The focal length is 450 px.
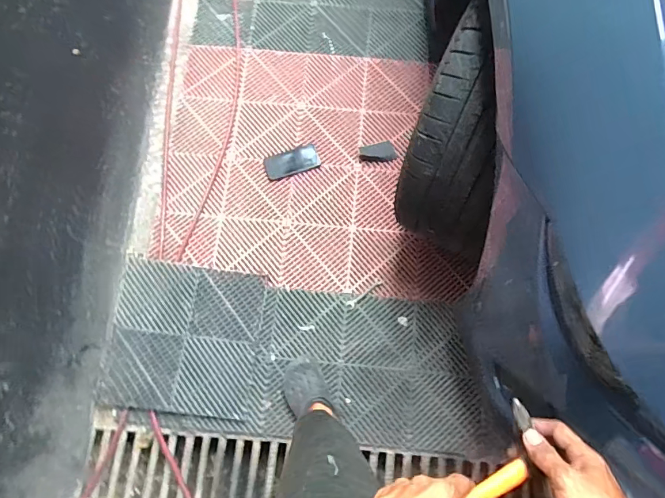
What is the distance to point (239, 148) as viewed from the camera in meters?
1.453

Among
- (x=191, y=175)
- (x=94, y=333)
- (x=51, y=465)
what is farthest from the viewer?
(x=191, y=175)

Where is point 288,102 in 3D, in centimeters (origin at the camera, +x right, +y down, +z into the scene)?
(-14.7, -49.1, 149.5)

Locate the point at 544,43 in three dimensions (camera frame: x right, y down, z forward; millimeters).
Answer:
(292, -283, 608)

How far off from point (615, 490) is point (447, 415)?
0.841 m

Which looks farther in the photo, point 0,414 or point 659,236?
point 0,414

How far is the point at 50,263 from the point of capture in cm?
103.7

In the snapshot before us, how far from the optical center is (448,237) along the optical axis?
97.3 centimetres

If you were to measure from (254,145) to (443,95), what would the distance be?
0.796m

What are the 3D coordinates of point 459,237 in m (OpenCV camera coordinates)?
(0.272, -0.024, 0.951)

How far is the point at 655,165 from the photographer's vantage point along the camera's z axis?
1.652 feet

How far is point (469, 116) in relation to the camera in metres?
0.792

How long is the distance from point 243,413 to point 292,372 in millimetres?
177

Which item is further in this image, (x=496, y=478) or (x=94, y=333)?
(x=94, y=333)

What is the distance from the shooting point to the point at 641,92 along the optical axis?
504 millimetres

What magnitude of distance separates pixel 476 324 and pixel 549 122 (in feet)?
1.683

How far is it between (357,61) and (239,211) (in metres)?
0.667

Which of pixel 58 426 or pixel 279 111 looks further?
pixel 279 111

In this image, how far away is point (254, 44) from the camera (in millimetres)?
1580

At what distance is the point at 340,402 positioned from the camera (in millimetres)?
1215

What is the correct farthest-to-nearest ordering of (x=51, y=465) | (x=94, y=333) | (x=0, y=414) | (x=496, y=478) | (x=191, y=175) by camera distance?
(x=191, y=175)
(x=94, y=333)
(x=51, y=465)
(x=0, y=414)
(x=496, y=478)

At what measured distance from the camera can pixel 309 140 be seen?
1452mm

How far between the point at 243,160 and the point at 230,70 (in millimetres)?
356
